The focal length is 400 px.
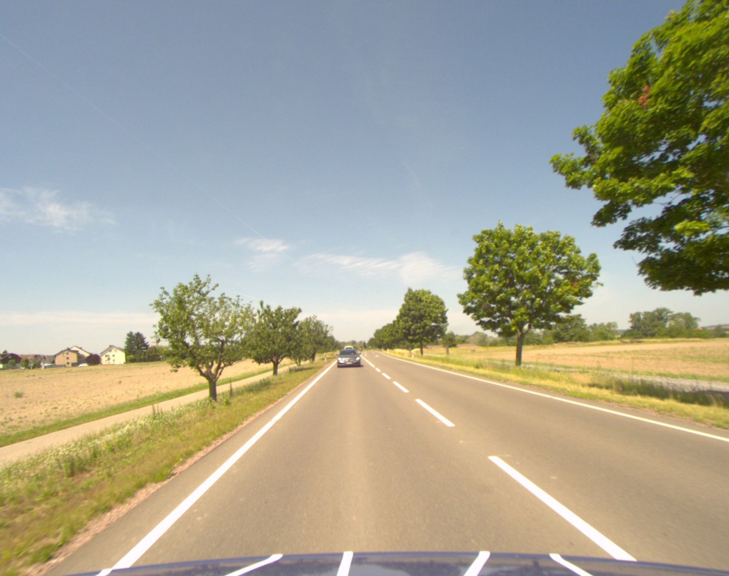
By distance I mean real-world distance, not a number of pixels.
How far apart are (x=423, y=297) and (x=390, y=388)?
133 feet

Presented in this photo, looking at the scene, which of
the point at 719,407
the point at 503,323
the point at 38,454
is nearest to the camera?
the point at 719,407

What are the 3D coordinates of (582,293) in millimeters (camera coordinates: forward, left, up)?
(22897, -11916, -443)

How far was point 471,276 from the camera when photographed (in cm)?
2589

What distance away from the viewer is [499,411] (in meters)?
9.54

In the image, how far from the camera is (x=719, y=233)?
814 centimetres

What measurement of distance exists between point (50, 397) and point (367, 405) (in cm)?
2902

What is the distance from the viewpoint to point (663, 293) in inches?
464

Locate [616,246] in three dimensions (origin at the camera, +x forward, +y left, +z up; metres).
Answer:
(12.27, -7.23, 1.10)

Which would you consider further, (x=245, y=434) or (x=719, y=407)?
(x=719, y=407)

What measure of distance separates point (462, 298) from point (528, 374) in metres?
6.55

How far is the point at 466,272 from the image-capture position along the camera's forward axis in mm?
26038

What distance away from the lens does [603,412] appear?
8962 mm

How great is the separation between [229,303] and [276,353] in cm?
1242

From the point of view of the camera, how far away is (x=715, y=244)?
8.05 meters

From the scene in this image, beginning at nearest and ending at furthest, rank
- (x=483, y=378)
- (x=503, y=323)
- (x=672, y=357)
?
1. (x=483, y=378)
2. (x=503, y=323)
3. (x=672, y=357)

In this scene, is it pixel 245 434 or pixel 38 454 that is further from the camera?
pixel 38 454

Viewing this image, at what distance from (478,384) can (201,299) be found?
1250 centimetres

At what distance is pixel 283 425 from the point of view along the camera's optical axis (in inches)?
327

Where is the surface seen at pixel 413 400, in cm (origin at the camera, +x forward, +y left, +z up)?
(1174, -143, -338)

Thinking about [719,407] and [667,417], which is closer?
[667,417]

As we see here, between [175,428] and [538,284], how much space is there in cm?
1882

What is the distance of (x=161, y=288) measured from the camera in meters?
16.4
